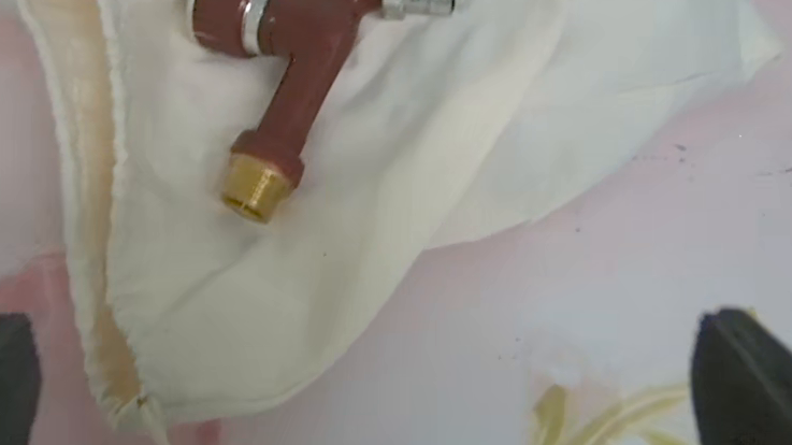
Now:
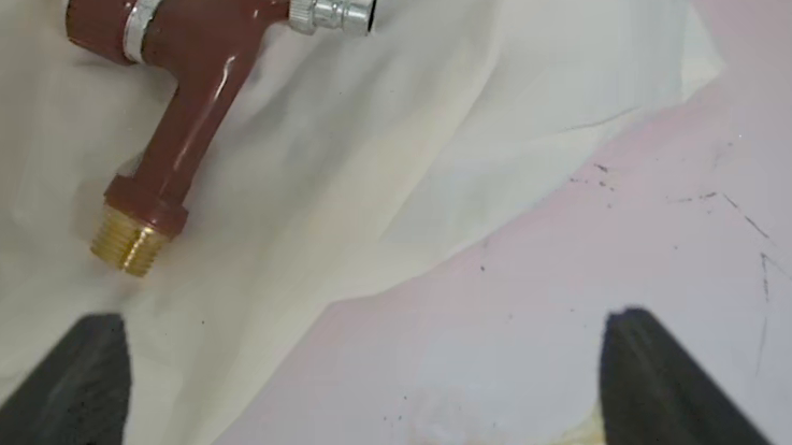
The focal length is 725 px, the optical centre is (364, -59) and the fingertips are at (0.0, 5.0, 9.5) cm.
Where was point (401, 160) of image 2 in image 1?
[488, 110]
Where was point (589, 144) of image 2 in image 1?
[662, 108]
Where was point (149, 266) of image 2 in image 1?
[270, 214]
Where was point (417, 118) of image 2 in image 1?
[500, 71]
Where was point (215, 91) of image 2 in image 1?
[321, 68]
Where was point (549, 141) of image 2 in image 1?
[624, 100]
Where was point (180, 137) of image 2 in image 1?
[293, 101]
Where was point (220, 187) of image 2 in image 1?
[329, 148]
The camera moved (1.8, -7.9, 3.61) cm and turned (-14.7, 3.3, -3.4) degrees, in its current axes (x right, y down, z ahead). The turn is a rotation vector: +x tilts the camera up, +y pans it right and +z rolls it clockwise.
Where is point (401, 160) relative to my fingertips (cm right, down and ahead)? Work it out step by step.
In image 1: (488, 110)
Lens distortion: small
With the camera's turn undone = (488, 110) rotated by (14.7, -3.3, 3.4) degrees = (438, -74)
Shift in y = -74 - 160 = -234 px
Pixels from centre = -74 - (-59) = -15 px
Depth = (focal length * move down - pixels from centre * move ahead) / shift = (725 * (-7.9) - (-15) * 3.61) / (-234) = (-5727.5 - (-54.15)) / (-234) = -5673.35 / (-234) = 24.2 cm
Right of the camera: about 1.2 cm
Down from the camera: about 6.9 cm
From the fingertips = (right, down, depth) - fingertips = (1.2, 6.9, 24.2) - (0.0, 5.0, 9.5) = (1.2, 1.9, 14.7) cm
If I closed now, would that point be between the fingertips? no
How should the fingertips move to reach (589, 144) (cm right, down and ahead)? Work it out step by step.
In image 1: (662, 108)
Lens distortion: small
With the camera's turn undone = (662, 108) rotated by (14.7, -3.3, 3.4) degrees = (602, -67)
Shift in y = -67 - 144 = -211 px
Pixels from centre = -67 - (-59) = -8 px
Depth = (focal length * move down - pixels from centre * move ahead) / shift = (725 * (-7.9) - (-8) * 3.61) / (-211) = (-5727.5 - (-28.88)) / (-211) = -5698.62 / (-211) = 27.0 cm
Right of the camera: about 8.4 cm
Down from the camera: about 7.1 cm
From the fingertips = (right, down, depth) - fingertips = (8.4, 7.1, 27.0) - (0.0, 5.0, 9.5) = (8.4, 2.1, 17.5) cm
If I closed now, would that point be between the fingertips? no
